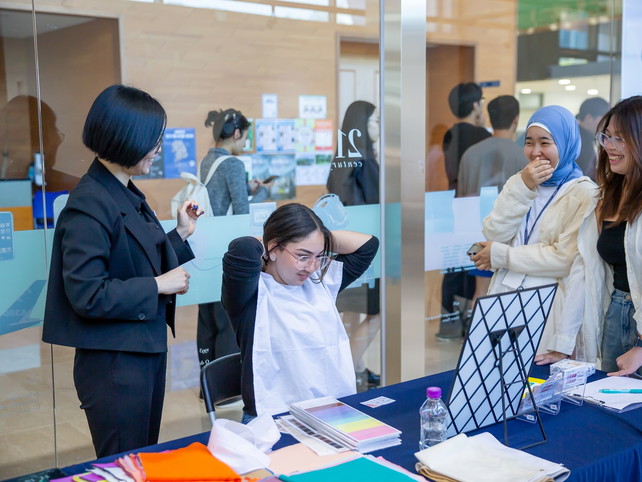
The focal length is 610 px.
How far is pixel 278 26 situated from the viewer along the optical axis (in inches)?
118

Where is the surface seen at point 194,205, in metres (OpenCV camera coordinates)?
(-0.47, -0.13, 2.24)

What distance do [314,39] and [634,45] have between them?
2.69m

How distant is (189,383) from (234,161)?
1127 millimetres

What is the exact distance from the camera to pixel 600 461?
1.45 metres

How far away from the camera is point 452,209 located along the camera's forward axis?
3.62 meters

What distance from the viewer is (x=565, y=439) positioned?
1567mm

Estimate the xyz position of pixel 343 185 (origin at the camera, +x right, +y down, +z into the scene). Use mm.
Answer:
(119, -294, 3229)

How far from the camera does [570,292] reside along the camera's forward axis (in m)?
2.40

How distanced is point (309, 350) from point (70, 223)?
2.77 ft

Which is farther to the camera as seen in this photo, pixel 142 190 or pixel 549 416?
pixel 142 190

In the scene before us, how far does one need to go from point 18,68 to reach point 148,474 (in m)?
1.84

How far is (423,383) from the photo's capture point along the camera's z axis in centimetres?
196

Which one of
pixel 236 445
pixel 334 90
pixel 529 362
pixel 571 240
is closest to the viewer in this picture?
pixel 236 445

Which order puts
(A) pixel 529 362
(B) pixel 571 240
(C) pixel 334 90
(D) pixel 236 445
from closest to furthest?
(D) pixel 236 445 → (A) pixel 529 362 → (B) pixel 571 240 → (C) pixel 334 90

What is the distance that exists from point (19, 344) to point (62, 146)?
0.83m

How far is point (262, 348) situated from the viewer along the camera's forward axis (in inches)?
76.6

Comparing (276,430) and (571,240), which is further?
(571,240)

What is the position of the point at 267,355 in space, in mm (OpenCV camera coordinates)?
(-172, 368, 1957)

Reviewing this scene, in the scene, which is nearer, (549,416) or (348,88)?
(549,416)

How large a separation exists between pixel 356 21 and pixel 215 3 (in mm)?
797

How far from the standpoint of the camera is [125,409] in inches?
74.6

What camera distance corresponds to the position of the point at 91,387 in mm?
1890
